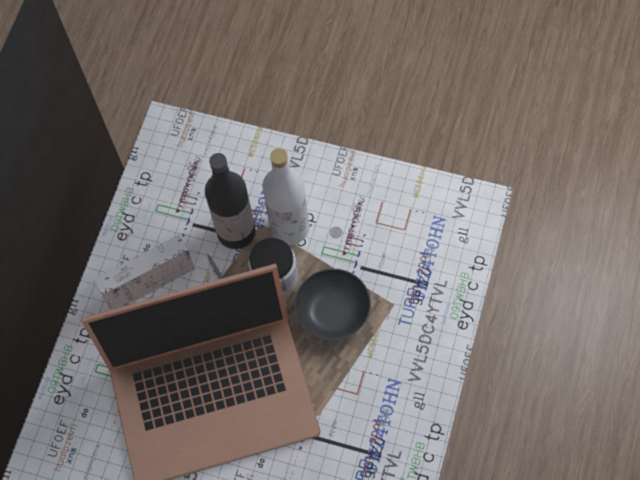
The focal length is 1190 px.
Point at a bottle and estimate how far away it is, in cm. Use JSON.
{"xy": [229, 205], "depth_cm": 210.6}
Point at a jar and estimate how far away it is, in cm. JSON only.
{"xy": [278, 256], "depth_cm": 216.0}
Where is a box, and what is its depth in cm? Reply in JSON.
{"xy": [145, 273], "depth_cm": 217.0}
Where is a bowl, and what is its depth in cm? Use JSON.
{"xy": [332, 304], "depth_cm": 222.5}
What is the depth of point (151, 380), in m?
2.171
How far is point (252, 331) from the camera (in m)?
2.201
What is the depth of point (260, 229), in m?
2.296
